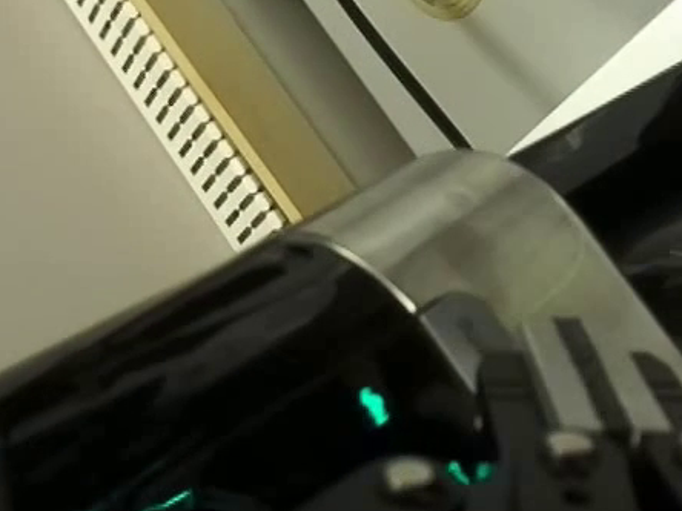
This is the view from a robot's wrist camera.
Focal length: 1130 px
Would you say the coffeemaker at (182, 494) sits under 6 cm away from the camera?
no
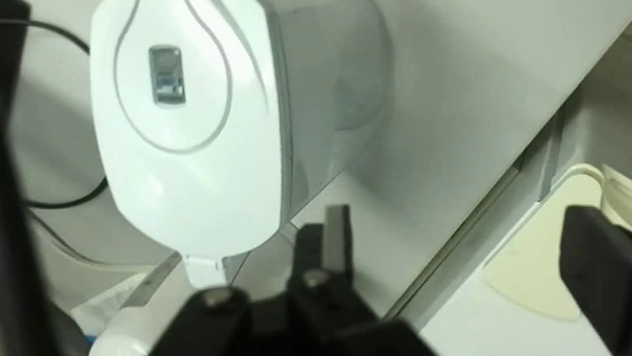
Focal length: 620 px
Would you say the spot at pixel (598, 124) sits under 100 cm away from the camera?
yes
